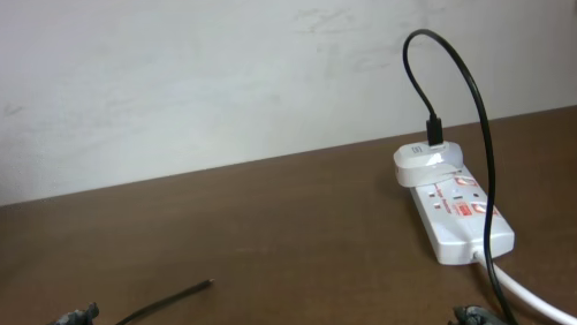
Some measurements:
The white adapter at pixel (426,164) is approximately 0.043 meters in width.
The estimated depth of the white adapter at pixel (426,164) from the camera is 0.394 meters.
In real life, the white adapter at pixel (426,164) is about 0.071 meters long.
